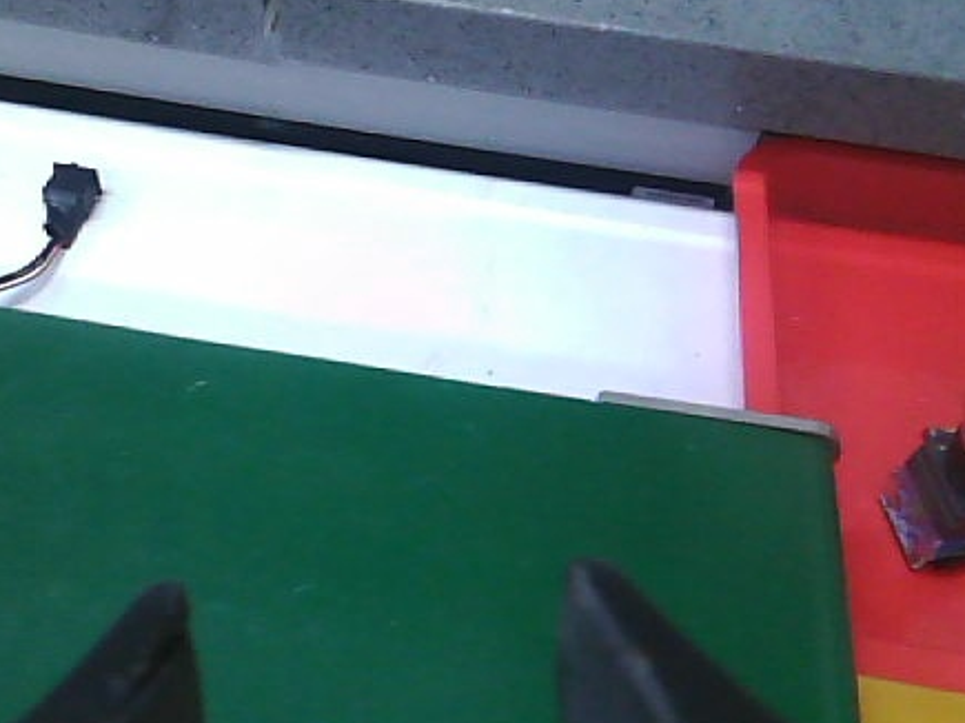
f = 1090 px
The gripper's remaining advance to be level with the small black connector seen at (74, 185) is 387 mm.
In the photo, the small black connector seen at (74, 185) is found to the left of the gripper.
